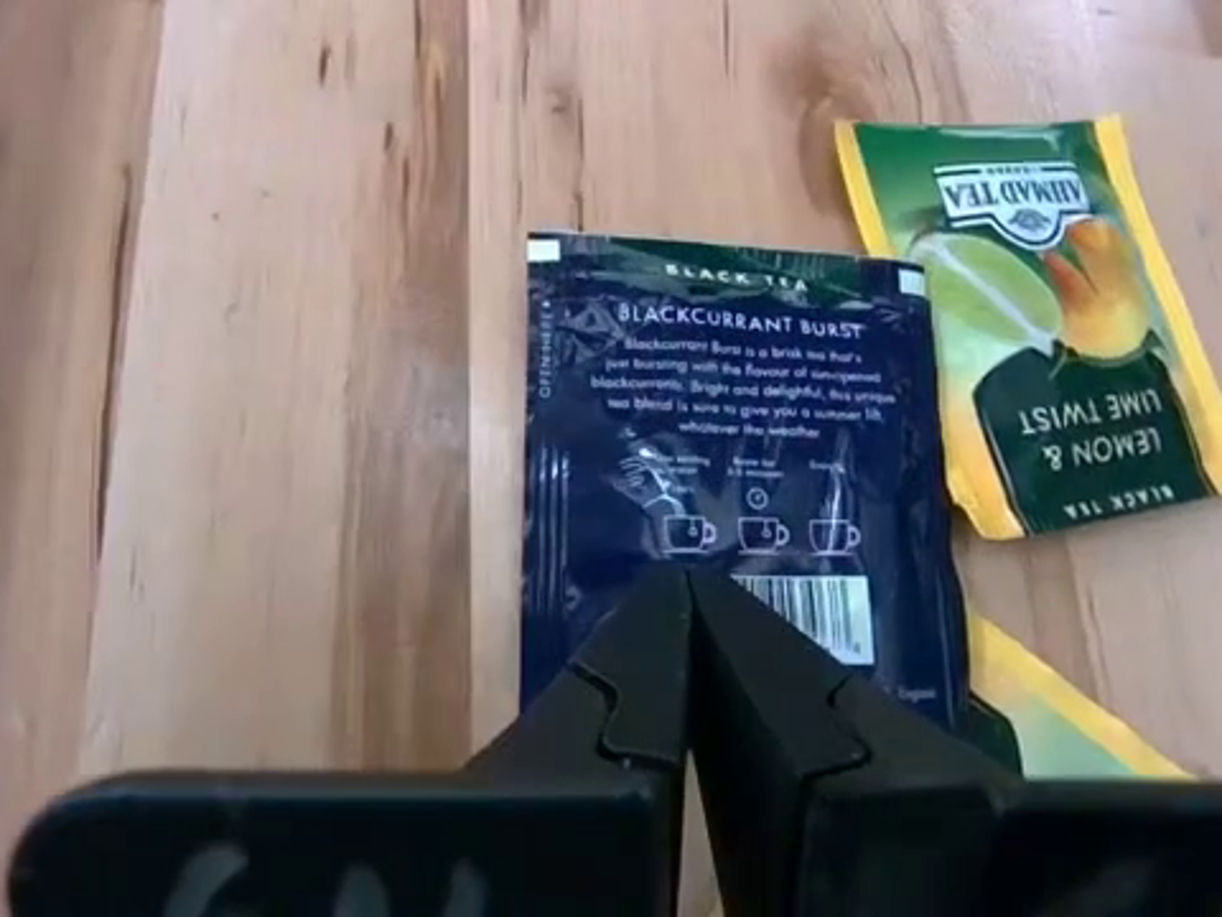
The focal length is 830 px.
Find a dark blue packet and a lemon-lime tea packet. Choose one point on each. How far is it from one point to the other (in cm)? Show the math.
Dark blue packet: pixel (737, 449), depth ≈ 11.1 cm
Lemon-lime tea packet: pixel (1093, 434), depth ≈ 13.1 cm
Offset in the image plane ≈ 6.0 cm
Depth offset = 13.1 - 11.1 = 2.0 cm
Straight-line distance = √(offset in the image plane² + depth offset²) = √(6.0² + 2.0²) = 6.3 cm
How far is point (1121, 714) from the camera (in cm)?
12.3
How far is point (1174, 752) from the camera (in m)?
0.124
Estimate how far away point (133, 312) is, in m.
0.102
